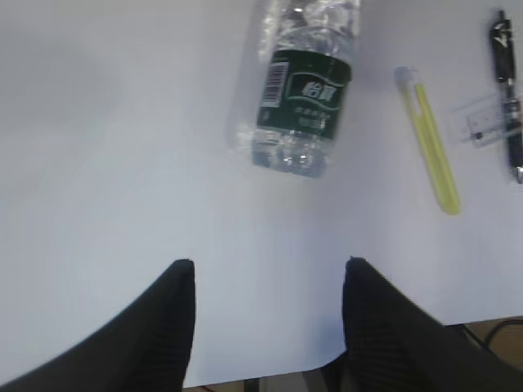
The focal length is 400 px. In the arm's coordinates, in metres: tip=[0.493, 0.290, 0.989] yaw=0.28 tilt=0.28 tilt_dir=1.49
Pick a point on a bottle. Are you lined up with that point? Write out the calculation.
Bottle: at (307, 79)
Going straight down, the gripper lands at: (239, 194)
Gap right in the image ≈ 0.045 m
Gap up in the image ≈ 0.086 m
Image right, in the arm's axes = (cos(yaw), sin(yaw)) = (cos(0.28), sin(0.28)) = (0.961, 0.276)
Image up, in the arm's axes = (-sin(yaw), cos(yaw)) = (-0.276, 0.961)
Move = gap right × image right + gap up × image up = 0.045 × (0.961, 0.276) + 0.086 × (-0.276, 0.961) = (0.020, 0.095) m
New position = tip + move = (0.493, 0.290) + (0.020, 0.095) = (0.513, 0.385) m
Length of the move = √(0.020² + 0.095²) = 0.097 m
Lined up (within 0.02 m)? 0.097 ≥ 0.02, so no
